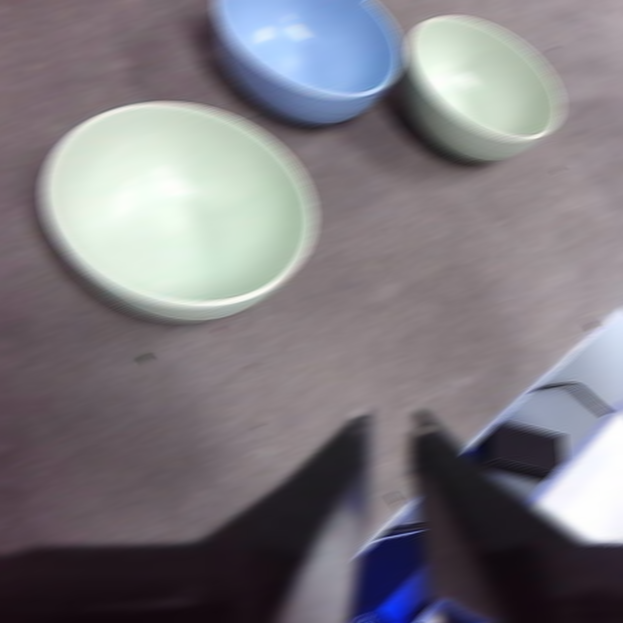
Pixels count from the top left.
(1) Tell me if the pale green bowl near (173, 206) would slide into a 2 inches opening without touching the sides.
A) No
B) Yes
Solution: A
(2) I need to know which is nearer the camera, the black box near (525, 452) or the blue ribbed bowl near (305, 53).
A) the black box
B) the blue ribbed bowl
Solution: B
